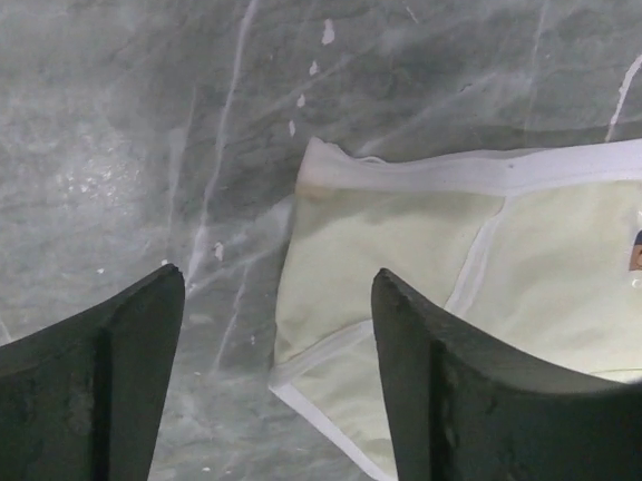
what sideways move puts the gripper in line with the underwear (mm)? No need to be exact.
121 mm right.
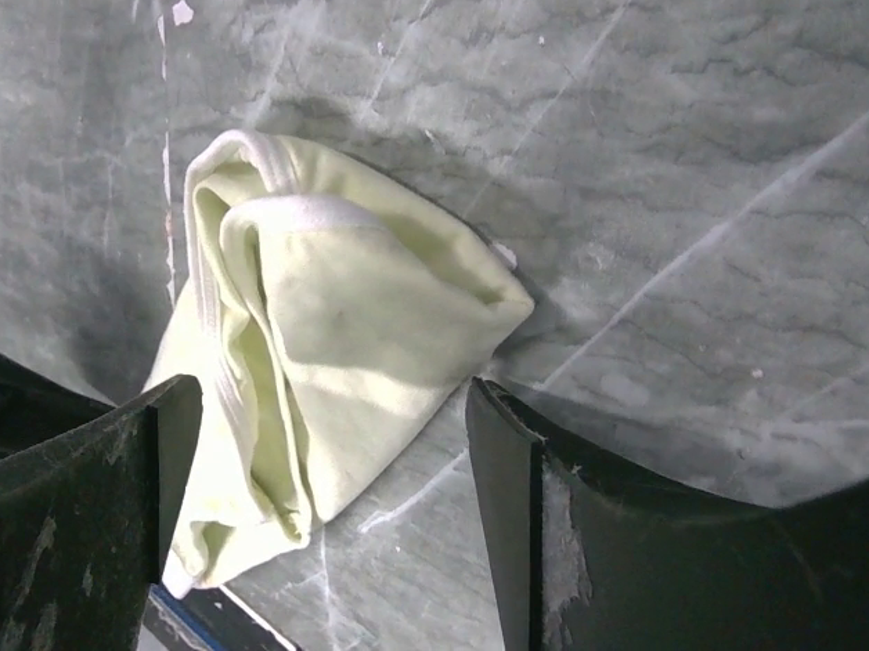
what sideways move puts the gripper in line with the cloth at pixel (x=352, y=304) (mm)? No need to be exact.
5 mm right.
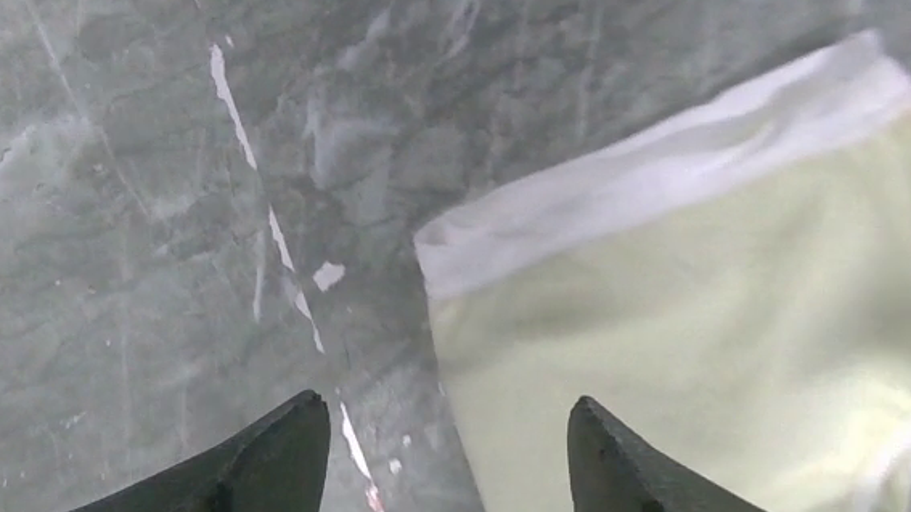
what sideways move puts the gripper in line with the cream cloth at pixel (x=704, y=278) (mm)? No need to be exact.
75 mm right.
